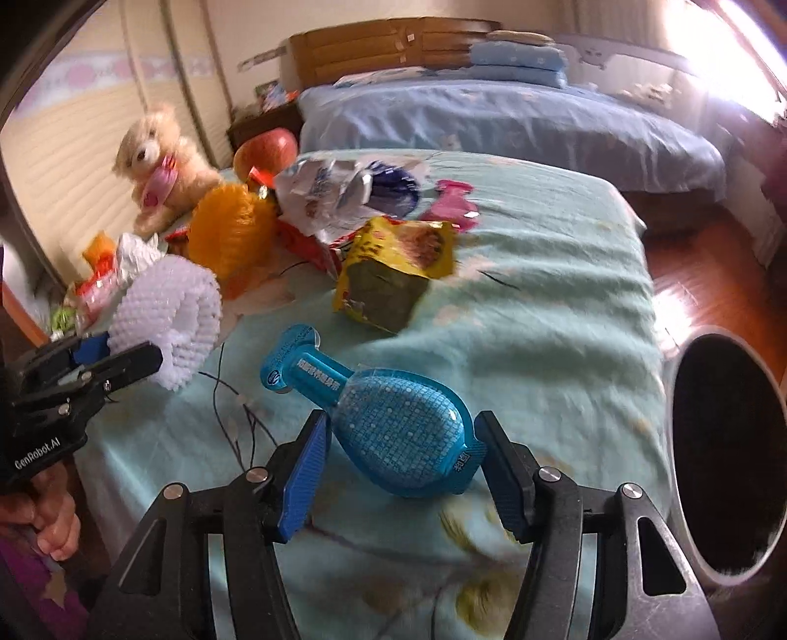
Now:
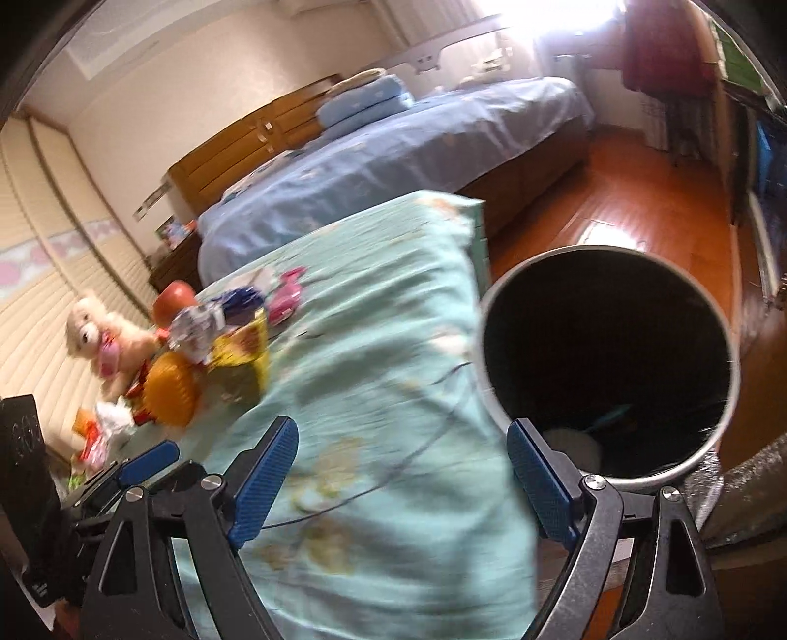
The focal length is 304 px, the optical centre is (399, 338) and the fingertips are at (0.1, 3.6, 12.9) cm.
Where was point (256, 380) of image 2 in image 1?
[410, 304]
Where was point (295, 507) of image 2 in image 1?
[454, 537]
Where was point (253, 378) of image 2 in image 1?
[406, 299]
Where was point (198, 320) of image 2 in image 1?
[335, 177]
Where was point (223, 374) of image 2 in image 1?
[371, 274]
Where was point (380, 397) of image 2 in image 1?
[599, 419]
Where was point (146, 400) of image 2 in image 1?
[188, 249]
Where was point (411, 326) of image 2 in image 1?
[637, 345]
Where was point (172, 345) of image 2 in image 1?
[263, 196]
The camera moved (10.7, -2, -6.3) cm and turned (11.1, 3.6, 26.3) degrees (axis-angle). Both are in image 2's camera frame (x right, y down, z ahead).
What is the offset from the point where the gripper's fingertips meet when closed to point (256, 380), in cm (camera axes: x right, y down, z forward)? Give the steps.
Same point in image 1: (410, 304)
Lens distortion: too large to triangulate
Depth: about 21.4 cm
Right of the camera: about -11.1 cm
Down from the camera: about 3.3 cm
Offset = (right, down, depth) - fingertips = (-11.1, 3.3, 21.4) - (0.1, 3.6, 12.9) = (-11.2, -0.3, 8.5) cm
Is that point where the fingertips would close? no
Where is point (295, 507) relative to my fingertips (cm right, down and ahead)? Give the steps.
Same point in image 1: (454, 537)
Lens distortion: too large to triangulate
Depth: about 14.5 cm
Right of the camera: about -5.9 cm
Down from the camera: about 9.6 cm
Offset = (right, down, depth) - fingertips = (-5.9, 9.6, 14.5) - (0.1, 3.6, 12.9) = (-6.0, 6.0, 1.6) cm
Is that point where the fingertips would close? no
